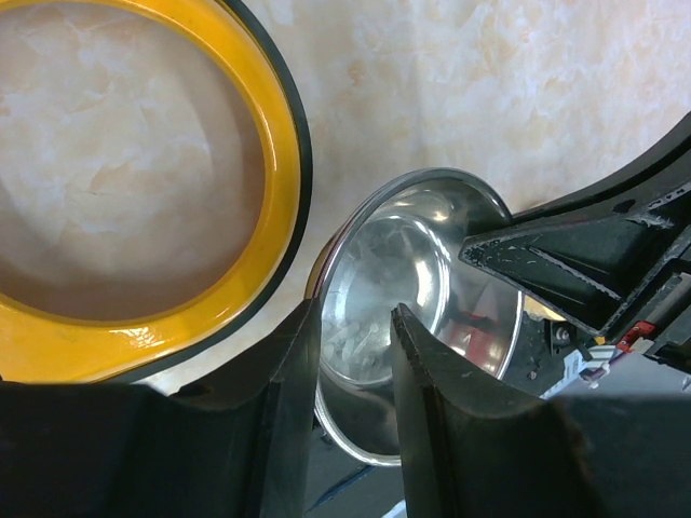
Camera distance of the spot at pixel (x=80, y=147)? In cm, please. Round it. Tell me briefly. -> Roughly 20 cm from the viewpoint.
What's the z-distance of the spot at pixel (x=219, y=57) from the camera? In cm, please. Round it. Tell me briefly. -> About 18 cm from the camera.
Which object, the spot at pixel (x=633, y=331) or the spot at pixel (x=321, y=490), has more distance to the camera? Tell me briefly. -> The spot at pixel (x=321, y=490), I'd say.
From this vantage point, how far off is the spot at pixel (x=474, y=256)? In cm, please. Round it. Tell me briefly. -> It's 23 cm away.
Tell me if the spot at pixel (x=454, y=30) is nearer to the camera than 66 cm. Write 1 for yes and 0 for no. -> 1
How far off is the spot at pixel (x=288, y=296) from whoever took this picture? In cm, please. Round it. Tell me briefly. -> Somewhere near 27 cm.
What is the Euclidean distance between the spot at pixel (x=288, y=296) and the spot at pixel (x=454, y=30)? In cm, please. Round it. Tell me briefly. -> I'd say 22 cm.
